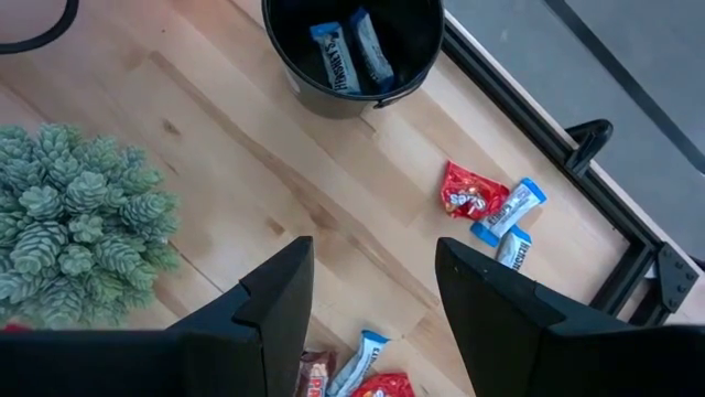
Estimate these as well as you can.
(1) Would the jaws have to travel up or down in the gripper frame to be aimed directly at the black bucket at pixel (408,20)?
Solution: Up.
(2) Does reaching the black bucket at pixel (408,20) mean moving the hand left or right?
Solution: Right.
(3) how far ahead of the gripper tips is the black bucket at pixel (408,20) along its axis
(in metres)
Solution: 0.283 metres.
